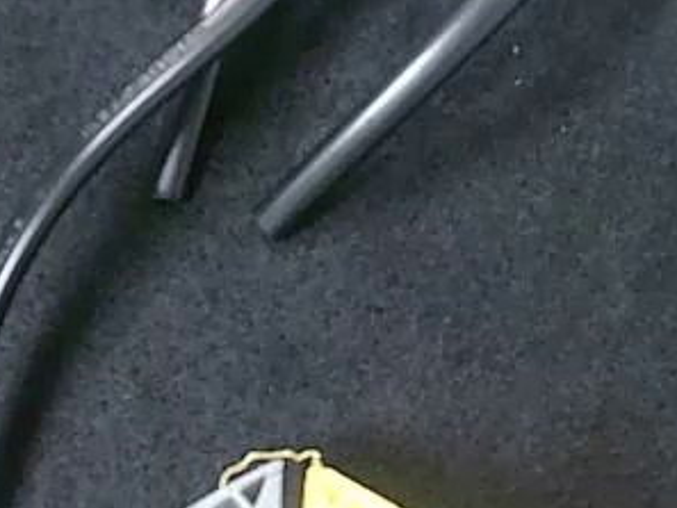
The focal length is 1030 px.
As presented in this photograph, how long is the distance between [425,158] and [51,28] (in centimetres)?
5.2

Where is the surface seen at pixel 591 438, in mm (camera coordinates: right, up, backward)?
(33, -24, -132)

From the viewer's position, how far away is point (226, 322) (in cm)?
13.4

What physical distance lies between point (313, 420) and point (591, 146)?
5.1 centimetres

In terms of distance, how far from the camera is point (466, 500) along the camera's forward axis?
131 mm

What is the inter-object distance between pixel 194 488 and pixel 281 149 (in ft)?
0.15

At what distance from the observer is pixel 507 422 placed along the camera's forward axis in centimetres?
13.2

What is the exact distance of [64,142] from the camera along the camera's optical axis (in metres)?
0.14

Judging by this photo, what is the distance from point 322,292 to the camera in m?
0.14

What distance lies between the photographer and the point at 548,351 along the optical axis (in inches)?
5.26

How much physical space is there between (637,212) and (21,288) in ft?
0.27

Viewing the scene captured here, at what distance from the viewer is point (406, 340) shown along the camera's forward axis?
0.13m

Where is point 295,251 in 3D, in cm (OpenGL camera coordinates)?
(-0.6, 0.0, -13.5)

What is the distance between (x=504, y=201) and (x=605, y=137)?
1.6cm

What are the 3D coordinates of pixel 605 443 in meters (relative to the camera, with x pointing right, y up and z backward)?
(0.034, -0.024, -0.132)

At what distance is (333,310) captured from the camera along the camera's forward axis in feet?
0.44

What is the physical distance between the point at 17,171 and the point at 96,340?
0.02m

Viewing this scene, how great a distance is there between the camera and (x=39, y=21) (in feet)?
0.46
